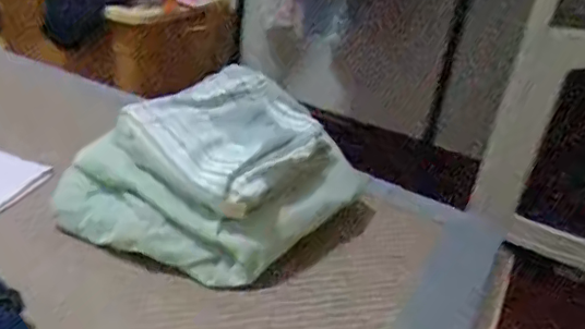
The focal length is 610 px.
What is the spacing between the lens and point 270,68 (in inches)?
65.97

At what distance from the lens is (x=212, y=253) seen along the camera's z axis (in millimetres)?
517

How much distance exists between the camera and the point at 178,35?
1.863 meters

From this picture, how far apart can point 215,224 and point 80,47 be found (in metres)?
1.631

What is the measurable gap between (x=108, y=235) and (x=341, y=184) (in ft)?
0.719

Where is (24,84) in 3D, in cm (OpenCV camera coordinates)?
(-40.9, -12.2, 92.9)

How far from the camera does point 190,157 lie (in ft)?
1.758

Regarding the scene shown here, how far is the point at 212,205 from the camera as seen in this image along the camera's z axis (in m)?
0.514

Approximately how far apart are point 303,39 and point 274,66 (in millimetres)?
201

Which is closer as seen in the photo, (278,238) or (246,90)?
(278,238)

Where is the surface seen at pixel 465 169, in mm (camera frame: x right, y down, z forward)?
(189, 5, 666)

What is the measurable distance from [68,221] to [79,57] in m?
1.545

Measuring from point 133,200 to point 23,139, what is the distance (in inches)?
17.38

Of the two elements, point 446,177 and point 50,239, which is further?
point 446,177

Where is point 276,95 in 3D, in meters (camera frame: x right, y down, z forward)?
(-0.017, -0.074, 0.653)

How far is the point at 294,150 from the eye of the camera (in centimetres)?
59.9

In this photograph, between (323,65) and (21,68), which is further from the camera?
(323,65)

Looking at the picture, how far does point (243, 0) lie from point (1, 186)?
1.290 metres

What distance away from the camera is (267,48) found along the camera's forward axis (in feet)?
5.418

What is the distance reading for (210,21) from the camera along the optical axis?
183.4cm

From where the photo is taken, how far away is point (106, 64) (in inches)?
77.04

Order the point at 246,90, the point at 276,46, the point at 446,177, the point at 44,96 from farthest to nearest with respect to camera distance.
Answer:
the point at 276,46, the point at 44,96, the point at 446,177, the point at 246,90

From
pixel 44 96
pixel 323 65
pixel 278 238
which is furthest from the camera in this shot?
pixel 323 65
